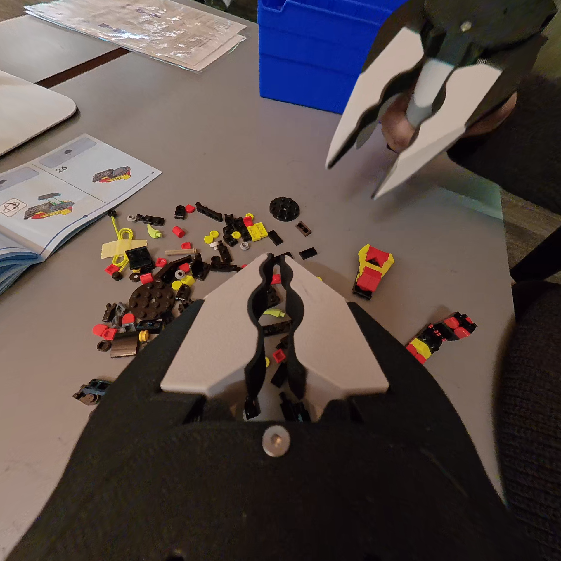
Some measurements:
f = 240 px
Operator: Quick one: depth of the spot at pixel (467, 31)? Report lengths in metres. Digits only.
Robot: 0.149
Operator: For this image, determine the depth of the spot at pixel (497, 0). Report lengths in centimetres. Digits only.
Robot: 14.7
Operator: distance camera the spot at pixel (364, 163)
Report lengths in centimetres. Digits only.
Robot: 31.2
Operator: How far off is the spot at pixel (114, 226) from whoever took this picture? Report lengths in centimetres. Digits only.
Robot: 20.7
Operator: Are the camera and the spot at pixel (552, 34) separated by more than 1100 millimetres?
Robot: Yep
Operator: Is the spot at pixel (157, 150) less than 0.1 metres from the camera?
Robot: Nope
